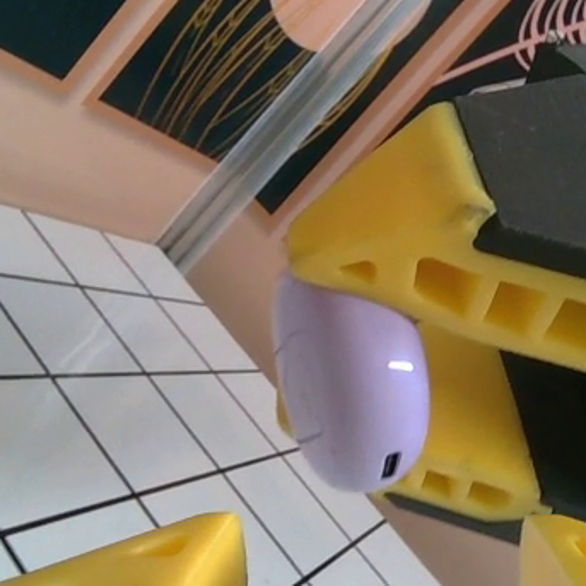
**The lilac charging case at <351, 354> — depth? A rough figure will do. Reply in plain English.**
From the lens, the lilac charging case at <351, 354> is about 12 centimeters away.

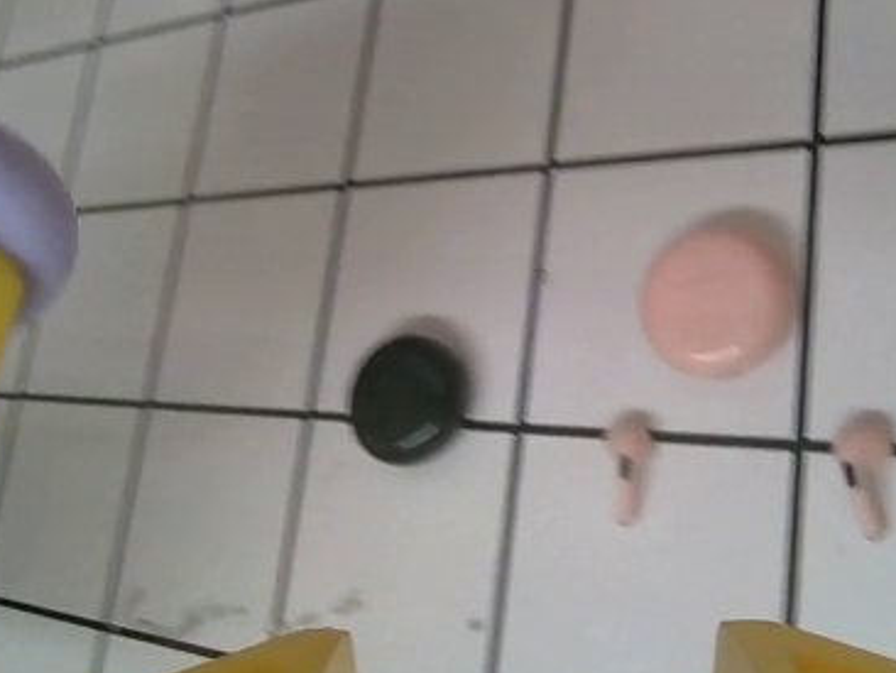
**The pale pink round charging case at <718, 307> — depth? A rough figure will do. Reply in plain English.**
From the lens, the pale pink round charging case at <718, 307> is about 30 centimeters away.

